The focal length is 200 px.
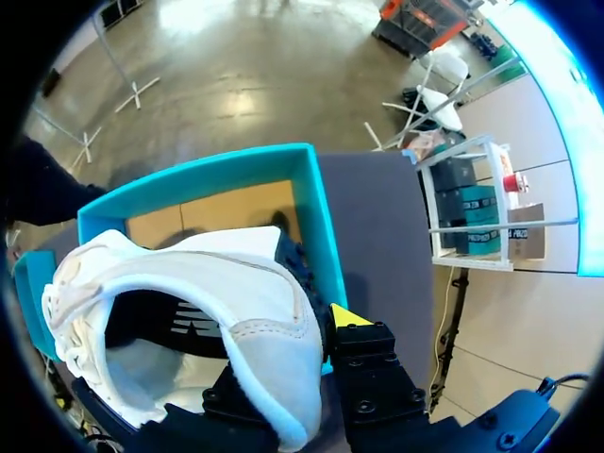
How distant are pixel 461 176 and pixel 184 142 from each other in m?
1.868

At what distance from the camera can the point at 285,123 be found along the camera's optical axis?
1167 mm

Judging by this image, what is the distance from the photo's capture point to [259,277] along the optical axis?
0.264 feet

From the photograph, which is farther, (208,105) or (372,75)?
(372,75)

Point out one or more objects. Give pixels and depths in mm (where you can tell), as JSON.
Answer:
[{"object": "shoe", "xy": [190, 284]}, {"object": "shoebox", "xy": [307, 198], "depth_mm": 271}]

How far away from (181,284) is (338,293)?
0.629 feet

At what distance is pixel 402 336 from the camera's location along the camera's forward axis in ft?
1.373

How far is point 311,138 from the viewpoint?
121.0 centimetres

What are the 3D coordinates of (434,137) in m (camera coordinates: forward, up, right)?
(1.187, 0.719, 0.905)

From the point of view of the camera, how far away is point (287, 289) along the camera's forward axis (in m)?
0.083

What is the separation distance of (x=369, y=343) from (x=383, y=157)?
0.434 meters

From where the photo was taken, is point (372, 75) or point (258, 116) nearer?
point (258, 116)

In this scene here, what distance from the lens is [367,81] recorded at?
137.8 cm

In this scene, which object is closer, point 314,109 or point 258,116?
point 258,116

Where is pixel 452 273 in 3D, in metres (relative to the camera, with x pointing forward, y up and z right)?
(1.538, -0.391, 1.304)

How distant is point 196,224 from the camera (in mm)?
305

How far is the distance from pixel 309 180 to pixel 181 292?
20.7 cm

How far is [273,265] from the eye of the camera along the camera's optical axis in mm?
92
